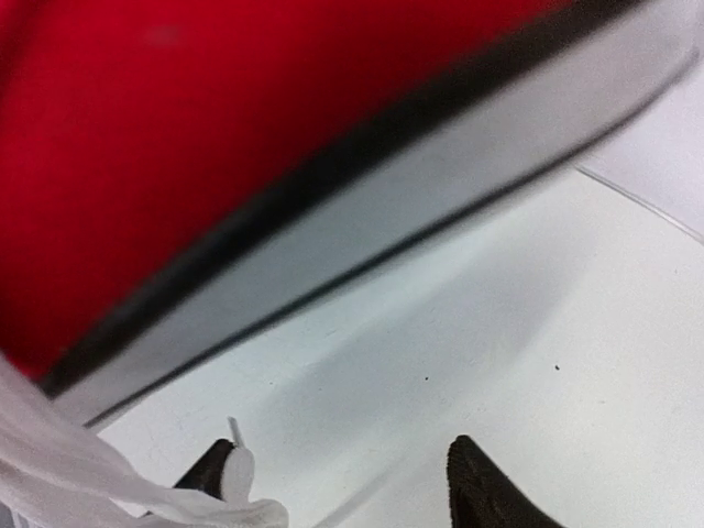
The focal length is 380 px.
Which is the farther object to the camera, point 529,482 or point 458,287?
point 458,287

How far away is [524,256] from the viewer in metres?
0.376

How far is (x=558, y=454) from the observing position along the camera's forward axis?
0.757 feet

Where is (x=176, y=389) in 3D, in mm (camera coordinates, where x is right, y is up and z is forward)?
(-147, -110, 299)

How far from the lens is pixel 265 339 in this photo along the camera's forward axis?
33.2cm

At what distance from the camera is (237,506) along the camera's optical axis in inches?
3.25

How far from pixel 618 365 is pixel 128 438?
0.437 metres

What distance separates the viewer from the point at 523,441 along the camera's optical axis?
0.800 feet

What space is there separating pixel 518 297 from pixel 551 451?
6.01 inches

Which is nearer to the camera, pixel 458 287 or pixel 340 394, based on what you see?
pixel 340 394

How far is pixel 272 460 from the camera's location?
10.01 inches

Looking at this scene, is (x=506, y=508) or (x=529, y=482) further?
(x=529, y=482)

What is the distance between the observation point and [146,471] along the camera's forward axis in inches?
9.71

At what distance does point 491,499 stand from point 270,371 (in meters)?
0.267

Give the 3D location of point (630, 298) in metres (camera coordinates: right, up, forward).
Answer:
(0.301, -0.035, 0.319)

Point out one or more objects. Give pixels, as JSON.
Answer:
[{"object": "lace", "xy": [66, 473]}]

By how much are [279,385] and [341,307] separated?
0.308ft

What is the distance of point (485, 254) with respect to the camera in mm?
383
